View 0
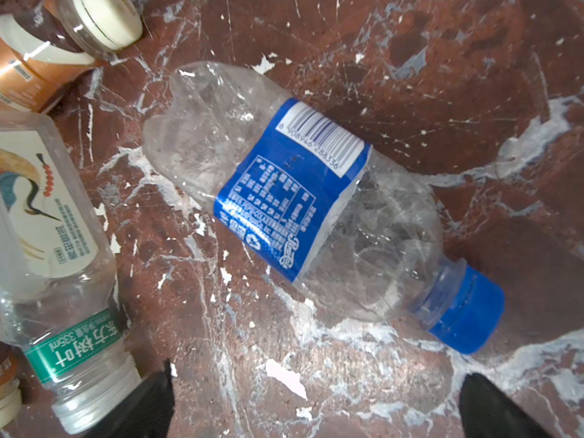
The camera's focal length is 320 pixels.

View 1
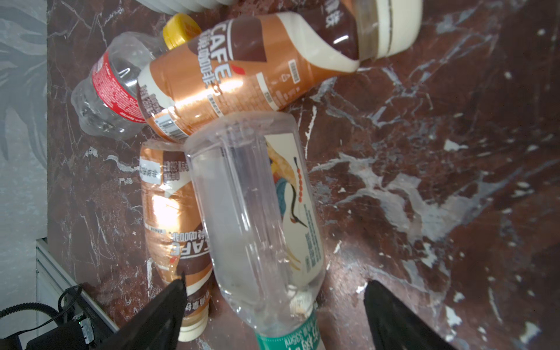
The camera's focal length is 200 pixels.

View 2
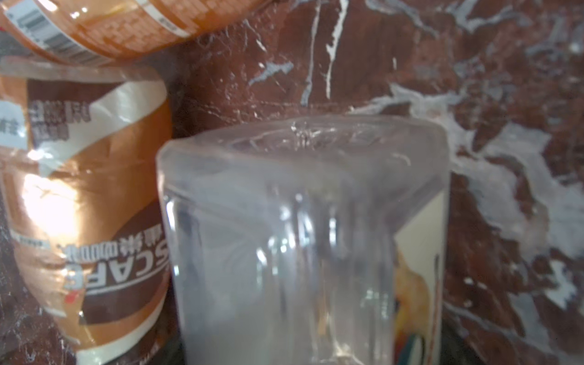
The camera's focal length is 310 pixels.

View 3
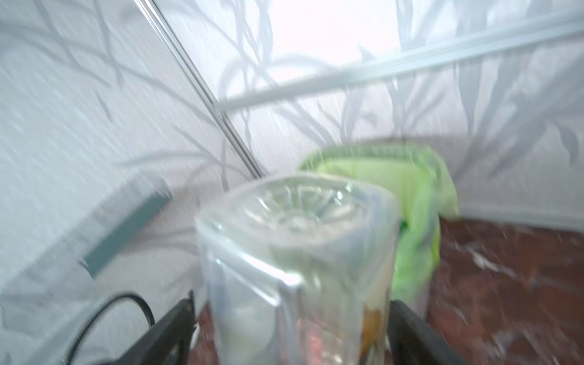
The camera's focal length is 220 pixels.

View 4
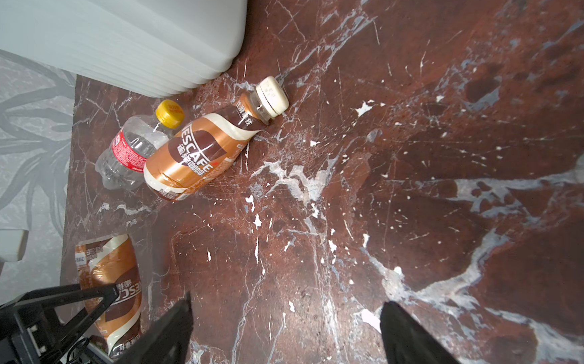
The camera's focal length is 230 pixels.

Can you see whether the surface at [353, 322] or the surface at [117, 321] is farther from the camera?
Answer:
the surface at [117, 321]
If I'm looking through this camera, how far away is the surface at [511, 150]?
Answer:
roughly 14.3 cm
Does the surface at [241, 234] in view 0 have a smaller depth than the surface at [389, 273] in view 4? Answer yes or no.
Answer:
yes
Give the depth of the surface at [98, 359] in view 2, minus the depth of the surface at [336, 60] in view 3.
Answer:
-34.2 cm
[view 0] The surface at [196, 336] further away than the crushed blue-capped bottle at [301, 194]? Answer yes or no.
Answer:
yes
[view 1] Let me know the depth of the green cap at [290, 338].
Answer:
roughly 10.8 cm
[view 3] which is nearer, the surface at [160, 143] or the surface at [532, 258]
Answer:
the surface at [532, 258]
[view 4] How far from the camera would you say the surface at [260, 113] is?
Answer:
roughly 21.6 cm
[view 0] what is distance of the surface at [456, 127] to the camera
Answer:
roughly 13.9 cm
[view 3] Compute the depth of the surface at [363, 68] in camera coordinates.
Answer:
roughly 47.0 cm
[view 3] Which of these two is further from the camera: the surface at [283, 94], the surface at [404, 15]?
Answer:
the surface at [283, 94]
